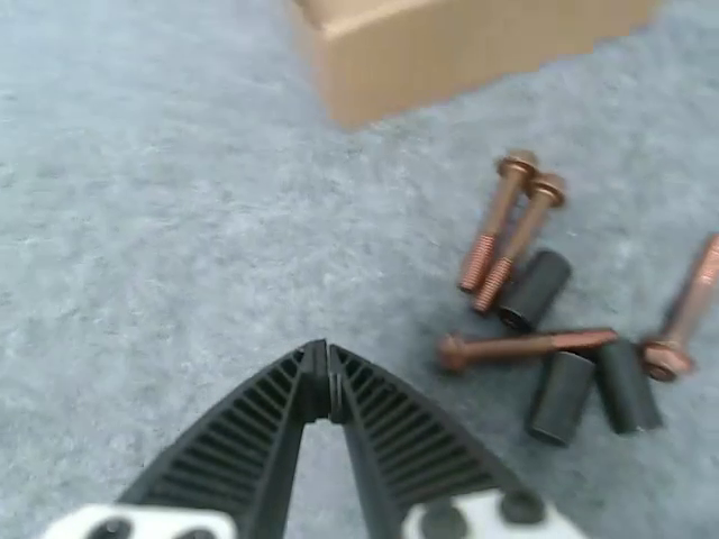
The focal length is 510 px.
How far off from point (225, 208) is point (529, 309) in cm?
16.0

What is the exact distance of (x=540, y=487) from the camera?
19.7 cm

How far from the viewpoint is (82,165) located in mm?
291

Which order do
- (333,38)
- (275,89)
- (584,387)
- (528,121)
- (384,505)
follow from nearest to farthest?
(384,505), (584,387), (333,38), (528,121), (275,89)

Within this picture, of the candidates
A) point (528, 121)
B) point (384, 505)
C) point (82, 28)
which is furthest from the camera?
point (82, 28)

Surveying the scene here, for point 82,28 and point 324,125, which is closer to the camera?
point 324,125

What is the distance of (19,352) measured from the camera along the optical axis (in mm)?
247

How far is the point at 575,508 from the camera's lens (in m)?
0.193

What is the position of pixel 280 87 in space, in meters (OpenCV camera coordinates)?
(-0.045, -0.108, 0.299)

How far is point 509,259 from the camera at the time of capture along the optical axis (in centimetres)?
22.6

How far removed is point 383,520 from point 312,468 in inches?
5.41

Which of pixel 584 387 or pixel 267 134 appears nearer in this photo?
pixel 584 387

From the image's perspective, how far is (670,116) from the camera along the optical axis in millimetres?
258

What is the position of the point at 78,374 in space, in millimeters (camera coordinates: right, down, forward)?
(-131, 49, 238)

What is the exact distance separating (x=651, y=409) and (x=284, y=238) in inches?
6.84

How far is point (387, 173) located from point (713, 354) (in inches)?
6.54

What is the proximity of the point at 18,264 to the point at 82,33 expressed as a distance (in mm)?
174

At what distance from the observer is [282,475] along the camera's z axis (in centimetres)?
9.4

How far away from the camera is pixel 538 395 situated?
0.651ft

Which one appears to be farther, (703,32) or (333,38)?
(703,32)

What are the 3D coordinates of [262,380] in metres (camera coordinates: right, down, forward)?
(-0.021, 0.025, 0.113)

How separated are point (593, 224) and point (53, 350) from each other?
0.264 meters

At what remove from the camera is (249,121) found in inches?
11.43
